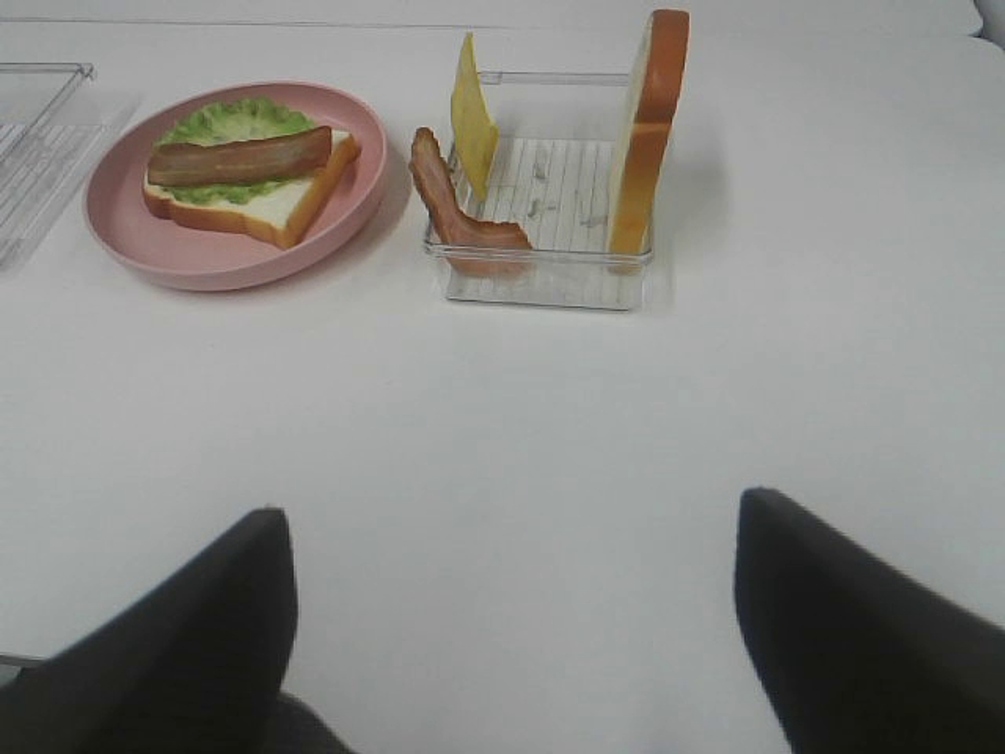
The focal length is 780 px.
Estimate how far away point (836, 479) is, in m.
0.391
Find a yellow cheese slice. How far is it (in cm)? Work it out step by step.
Location: (476, 134)
Endpoints: (461, 47), (486, 196)
Size in pixels = sqrt((486 - 461)**2 + (196 - 47)**2) = 151 px
True size ~ 9.8 cm
Depth = focal length * true size / size in pixels = 780 * 9.8 / 151 = 50.6 cm
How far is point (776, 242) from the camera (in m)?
0.503
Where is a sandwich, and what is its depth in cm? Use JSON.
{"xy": [245, 165], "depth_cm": 53.5}
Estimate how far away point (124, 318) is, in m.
0.495
